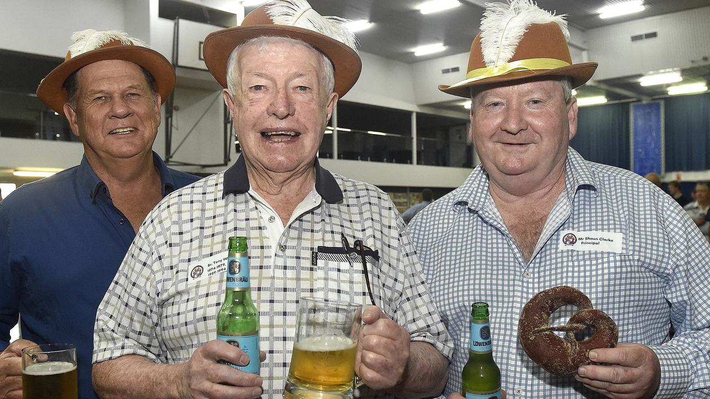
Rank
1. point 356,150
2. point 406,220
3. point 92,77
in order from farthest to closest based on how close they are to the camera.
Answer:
point 356,150 > point 406,220 > point 92,77

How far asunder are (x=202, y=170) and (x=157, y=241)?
9.80 m

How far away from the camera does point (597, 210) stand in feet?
7.04

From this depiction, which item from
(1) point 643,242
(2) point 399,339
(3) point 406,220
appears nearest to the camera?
(2) point 399,339

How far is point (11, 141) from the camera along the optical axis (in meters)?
9.02

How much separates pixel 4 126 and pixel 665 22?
14.0 meters

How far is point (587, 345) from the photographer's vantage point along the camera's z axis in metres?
1.53

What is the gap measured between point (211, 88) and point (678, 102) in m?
14.1

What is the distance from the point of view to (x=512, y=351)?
2.01 metres

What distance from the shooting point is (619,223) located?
2088 millimetres

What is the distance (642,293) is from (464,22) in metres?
12.6

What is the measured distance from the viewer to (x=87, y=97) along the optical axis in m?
2.48

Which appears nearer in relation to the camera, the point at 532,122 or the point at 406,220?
the point at 532,122

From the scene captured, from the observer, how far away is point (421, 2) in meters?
12.4

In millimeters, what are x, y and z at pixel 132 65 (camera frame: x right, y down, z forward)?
(-974, -590, 2551)

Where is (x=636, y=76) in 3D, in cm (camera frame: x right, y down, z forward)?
(723, -316, 1494)

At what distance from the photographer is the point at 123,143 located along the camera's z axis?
7.92 feet

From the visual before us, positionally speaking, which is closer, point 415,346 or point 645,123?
point 415,346

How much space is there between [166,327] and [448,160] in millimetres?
17921

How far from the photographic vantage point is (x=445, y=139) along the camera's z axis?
19250mm

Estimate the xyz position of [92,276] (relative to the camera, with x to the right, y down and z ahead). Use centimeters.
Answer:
(-101, 30, 224)

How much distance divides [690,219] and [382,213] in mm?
1152

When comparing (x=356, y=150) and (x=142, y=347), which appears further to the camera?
(x=356, y=150)
